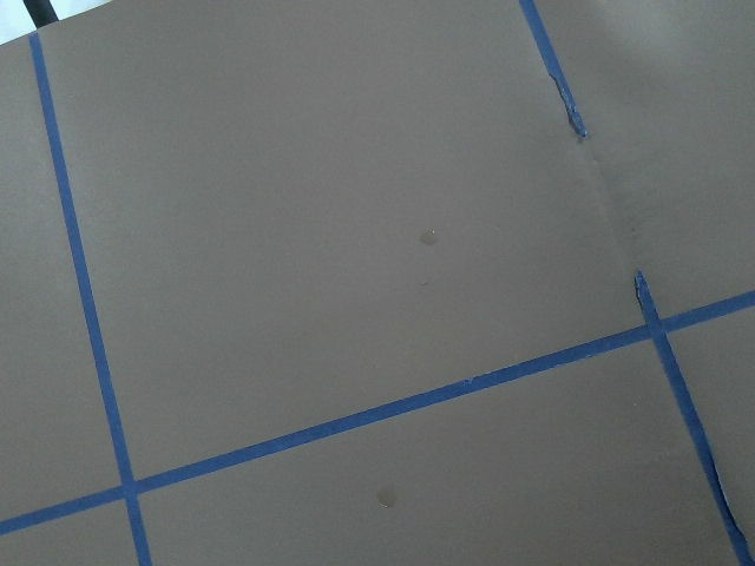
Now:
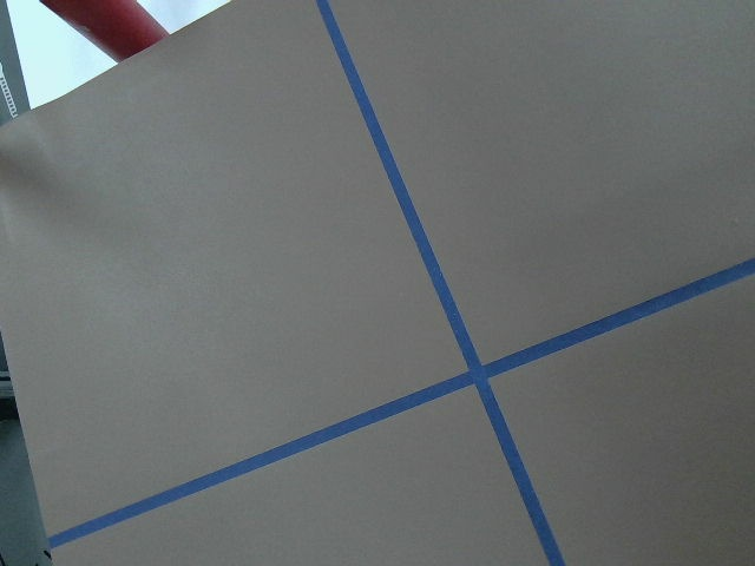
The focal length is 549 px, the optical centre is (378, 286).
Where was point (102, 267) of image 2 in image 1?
out of view
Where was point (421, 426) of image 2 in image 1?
[70, 535]
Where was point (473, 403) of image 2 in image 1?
[120, 517]
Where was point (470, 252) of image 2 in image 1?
[140, 365]
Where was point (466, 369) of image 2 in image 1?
[119, 483]
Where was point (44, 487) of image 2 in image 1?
out of view
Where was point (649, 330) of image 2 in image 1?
[286, 463]
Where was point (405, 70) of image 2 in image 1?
[108, 166]
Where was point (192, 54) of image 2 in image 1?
out of view
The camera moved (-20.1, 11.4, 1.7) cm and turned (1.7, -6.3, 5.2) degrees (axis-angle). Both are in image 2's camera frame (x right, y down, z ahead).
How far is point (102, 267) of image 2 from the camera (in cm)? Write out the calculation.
Match in image 1: out of view, so can't triangulate
Depth by eye: about 50.2 cm
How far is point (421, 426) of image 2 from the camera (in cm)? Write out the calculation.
Match in image 1: (70, 535)
Lens distortion: small
Corrected for the turn = (70, 535) rotated by (-1.7, 6.3, -5.2) degrees = (164, 565)
Shift in x = 164 - 421 = -257 px
Pixels from centre = 164 - 378 = -214 px
Depth = (focal length * move right - pixels from centre * move ahead) / shift = (549 * (-20.1) - (-214) * 1.7) / (-257) = (-11034.9 - (-363.8)) / (-257) = -10671.1 / (-257) = 41.5 cm
